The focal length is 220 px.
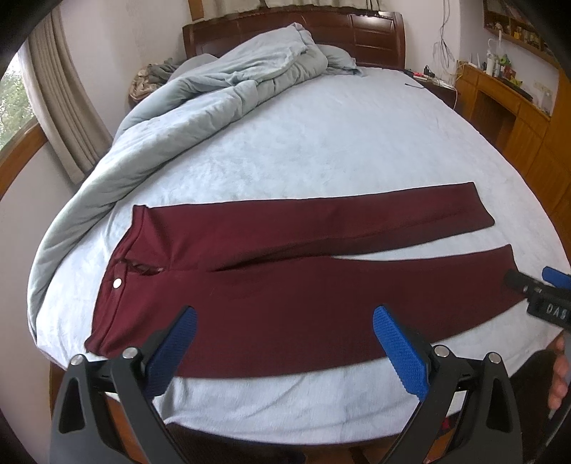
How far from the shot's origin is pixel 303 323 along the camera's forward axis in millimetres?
309

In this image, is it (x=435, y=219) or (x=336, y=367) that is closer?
(x=336, y=367)

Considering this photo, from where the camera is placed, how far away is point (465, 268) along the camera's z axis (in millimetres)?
313

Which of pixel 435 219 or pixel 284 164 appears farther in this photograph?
pixel 284 164

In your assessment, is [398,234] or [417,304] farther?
[398,234]

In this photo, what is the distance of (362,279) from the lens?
1.106 ft

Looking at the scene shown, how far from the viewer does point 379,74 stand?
105.3 cm

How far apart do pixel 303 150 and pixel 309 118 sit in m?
0.244

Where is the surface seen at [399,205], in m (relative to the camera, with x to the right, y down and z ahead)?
(0.257, -0.084, 0.425)

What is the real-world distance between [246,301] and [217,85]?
38.26 inches

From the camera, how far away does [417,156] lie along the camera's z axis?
1.750 ft

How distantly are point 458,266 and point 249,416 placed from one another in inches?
17.45

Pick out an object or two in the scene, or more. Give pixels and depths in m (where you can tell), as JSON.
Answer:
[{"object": "dark wooden headboard", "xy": [357, 39]}, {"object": "maroon pants", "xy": [286, 271], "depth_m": 0.359}, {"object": "bed", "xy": [357, 143], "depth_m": 0.599}, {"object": "rumpled grey duvet", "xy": [200, 107], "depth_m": 0.689}, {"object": "curtain", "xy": [68, 107]}, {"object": "metal button", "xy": [117, 284], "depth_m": 0.352}]

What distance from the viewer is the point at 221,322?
315 mm

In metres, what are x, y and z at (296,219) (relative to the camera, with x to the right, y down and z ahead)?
(0.028, -0.050, 0.436)

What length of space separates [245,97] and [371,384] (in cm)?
100.0

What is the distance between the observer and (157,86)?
3.837 feet

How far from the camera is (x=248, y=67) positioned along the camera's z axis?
80.9cm
